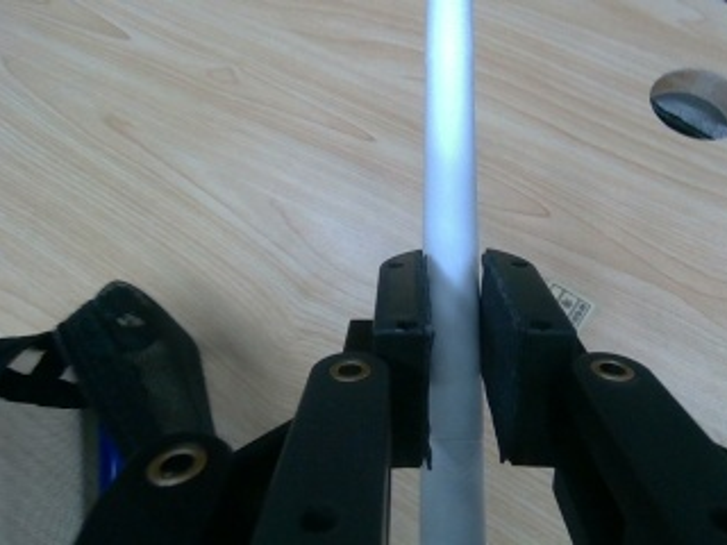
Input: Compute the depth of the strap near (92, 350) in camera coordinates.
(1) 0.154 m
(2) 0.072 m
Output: (1) 0.154 m
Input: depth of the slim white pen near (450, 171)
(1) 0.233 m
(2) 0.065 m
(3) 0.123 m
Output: (3) 0.123 m
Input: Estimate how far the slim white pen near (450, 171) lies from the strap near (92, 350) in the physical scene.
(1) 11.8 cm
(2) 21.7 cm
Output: (1) 11.8 cm
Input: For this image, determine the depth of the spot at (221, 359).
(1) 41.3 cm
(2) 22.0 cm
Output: (2) 22.0 cm
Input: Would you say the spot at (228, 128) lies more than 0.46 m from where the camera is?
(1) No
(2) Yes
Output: (1) No
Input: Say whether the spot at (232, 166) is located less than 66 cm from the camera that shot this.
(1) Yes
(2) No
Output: (1) Yes
